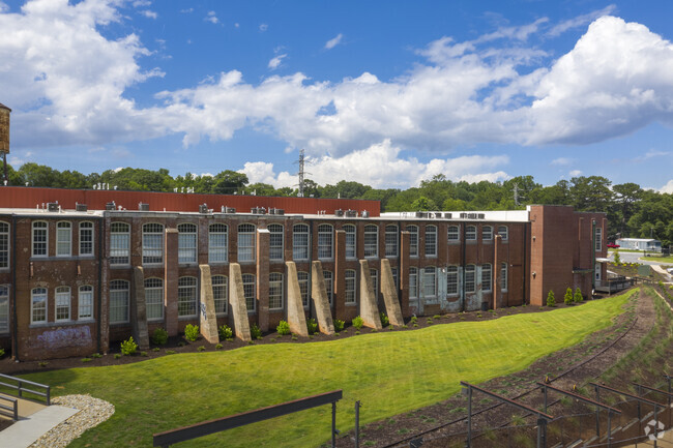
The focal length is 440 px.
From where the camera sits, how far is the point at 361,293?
31.7 meters

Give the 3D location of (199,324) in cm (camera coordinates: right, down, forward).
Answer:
(-840, 615, 2675)

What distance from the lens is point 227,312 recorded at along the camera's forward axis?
27656 mm

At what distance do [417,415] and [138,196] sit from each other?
29.8 m

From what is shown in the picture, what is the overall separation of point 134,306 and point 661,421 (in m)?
25.5

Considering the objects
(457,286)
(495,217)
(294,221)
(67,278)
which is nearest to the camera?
(67,278)

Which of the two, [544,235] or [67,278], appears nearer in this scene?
[67,278]

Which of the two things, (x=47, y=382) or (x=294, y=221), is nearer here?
(x=47, y=382)

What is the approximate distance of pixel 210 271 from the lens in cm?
2688

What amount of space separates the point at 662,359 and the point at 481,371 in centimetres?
1056

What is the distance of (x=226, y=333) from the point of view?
26.1 metres

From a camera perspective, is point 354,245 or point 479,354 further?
point 354,245

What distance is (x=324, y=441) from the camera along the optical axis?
1352 centimetres

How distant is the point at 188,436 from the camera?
333 inches

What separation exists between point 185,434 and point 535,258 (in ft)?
127

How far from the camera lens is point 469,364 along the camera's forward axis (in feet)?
74.0

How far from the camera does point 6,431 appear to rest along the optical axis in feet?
46.3

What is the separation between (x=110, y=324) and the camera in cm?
2438

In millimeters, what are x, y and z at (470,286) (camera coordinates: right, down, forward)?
(11582, 5366, 37750)

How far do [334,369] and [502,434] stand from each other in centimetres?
953

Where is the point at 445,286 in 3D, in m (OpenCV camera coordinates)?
(9.08, 5.17, 36.34)

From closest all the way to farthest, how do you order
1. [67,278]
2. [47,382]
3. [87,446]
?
[87,446]
[47,382]
[67,278]

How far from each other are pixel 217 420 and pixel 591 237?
46.1 metres
